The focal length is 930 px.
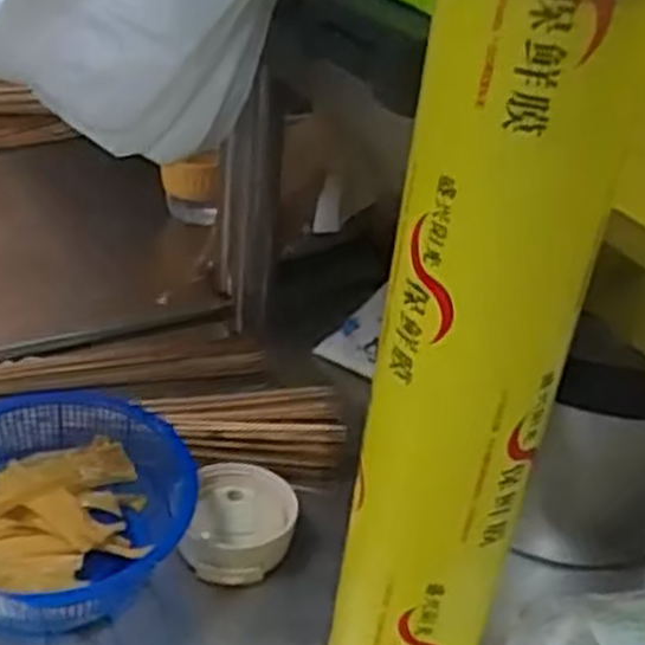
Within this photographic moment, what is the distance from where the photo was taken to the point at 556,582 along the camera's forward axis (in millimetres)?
665

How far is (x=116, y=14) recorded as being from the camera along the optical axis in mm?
546

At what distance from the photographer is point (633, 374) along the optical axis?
1.807 feet

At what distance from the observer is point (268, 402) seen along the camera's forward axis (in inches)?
28.51

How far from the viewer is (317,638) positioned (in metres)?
0.577

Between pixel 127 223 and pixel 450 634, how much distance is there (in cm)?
55.5

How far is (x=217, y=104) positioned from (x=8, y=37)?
149 mm

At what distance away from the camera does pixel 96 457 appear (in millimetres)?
652

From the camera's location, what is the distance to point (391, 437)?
0.457 metres

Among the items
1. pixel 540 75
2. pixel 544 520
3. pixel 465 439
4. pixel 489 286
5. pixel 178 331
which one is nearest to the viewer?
pixel 540 75

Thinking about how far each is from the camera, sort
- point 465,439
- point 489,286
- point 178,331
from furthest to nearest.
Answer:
point 178,331 > point 465,439 > point 489,286

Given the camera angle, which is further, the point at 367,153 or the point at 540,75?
the point at 367,153

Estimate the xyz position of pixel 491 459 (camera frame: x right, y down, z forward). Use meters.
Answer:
(0.077, 0.063, 0.435)

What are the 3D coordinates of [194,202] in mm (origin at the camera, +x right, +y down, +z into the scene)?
(-136, -128, 984)

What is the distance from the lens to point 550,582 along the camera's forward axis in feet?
2.185

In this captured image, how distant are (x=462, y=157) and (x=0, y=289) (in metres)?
0.639

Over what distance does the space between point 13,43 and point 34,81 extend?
26mm

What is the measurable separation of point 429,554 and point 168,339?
425 mm

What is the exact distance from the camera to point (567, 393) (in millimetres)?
565

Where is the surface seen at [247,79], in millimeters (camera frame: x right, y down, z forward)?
(-52, -171, 650)

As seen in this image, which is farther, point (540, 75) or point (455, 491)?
point (455, 491)

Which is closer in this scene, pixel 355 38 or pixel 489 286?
pixel 489 286

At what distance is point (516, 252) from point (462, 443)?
0.328 feet
